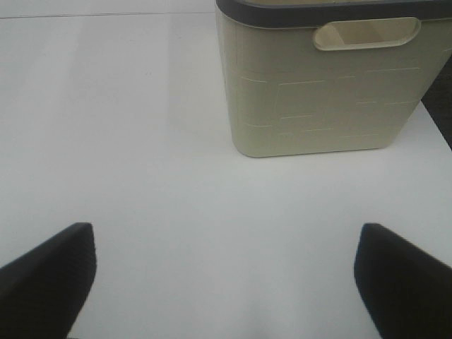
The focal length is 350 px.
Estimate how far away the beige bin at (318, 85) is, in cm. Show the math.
Actual size ≈ 21.4 cm
Edge pixels: (224, 78), (434, 78)
Apparent size = 434 - 224 = 210 px
Depth = focal length · actual size / apparent size = 350 · 21.4 / 210 = 35.7 cm
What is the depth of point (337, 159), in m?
0.456
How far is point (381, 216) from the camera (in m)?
0.404
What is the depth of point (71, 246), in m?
0.102
